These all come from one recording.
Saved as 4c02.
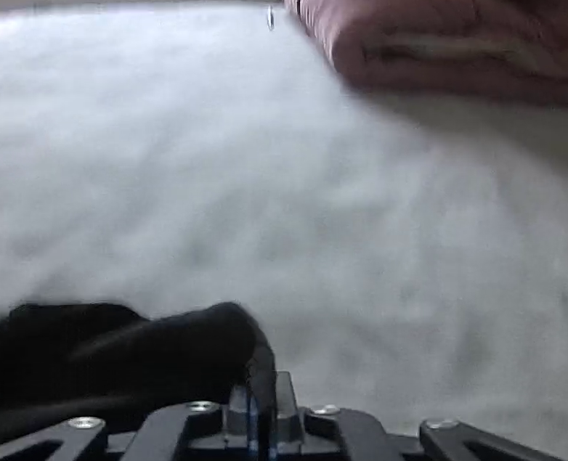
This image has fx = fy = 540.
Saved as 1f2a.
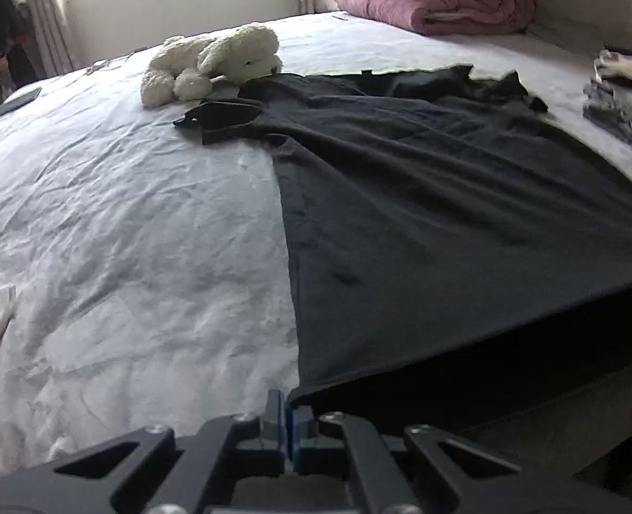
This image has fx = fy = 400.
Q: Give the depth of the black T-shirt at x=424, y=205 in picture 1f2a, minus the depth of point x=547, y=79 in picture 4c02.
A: -30.9 centimetres
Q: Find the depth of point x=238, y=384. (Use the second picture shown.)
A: 22.3 centimetres
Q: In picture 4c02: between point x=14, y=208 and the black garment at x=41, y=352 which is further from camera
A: point x=14, y=208
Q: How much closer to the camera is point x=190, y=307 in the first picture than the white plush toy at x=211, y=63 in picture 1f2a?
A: 36.9 centimetres
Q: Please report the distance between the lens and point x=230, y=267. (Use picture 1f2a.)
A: 30.6 centimetres
